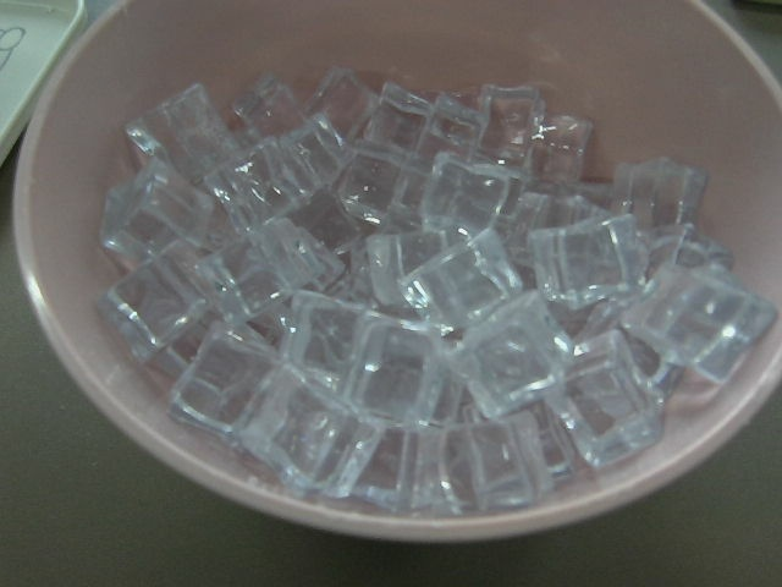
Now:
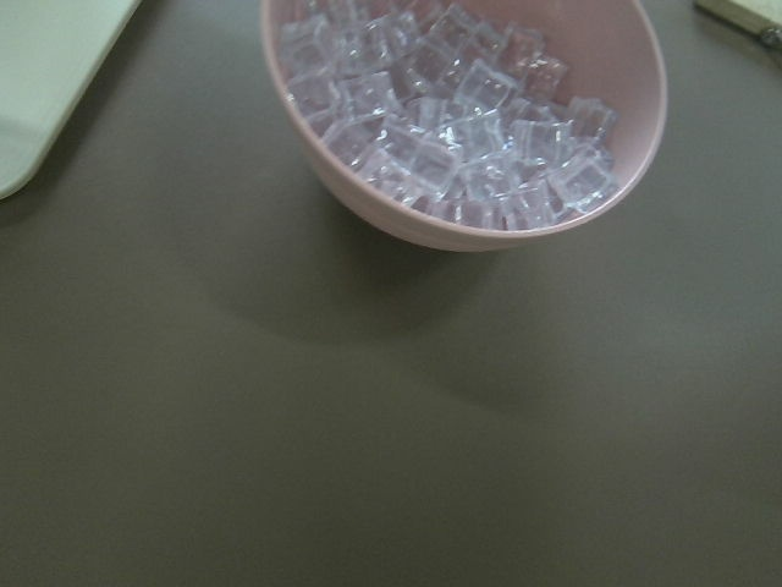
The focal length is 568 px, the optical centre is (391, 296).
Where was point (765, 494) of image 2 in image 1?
out of view
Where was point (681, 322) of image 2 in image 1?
out of view
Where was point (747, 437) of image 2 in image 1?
out of view
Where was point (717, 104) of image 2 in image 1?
out of view
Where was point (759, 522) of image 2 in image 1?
out of view
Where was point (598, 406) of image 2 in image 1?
out of view
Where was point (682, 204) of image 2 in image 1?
out of view
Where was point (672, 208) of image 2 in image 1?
out of view
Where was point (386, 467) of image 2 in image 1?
out of view
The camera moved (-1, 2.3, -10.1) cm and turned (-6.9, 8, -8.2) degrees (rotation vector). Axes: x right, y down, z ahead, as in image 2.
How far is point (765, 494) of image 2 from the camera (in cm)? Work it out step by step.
In image 1: out of view, so can't triangulate
Estimated depth ≈ 31.5 cm
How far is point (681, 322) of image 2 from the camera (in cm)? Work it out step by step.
In image 1: out of view, so can't triangulate
Estimated depth ≈ 34.1 cm
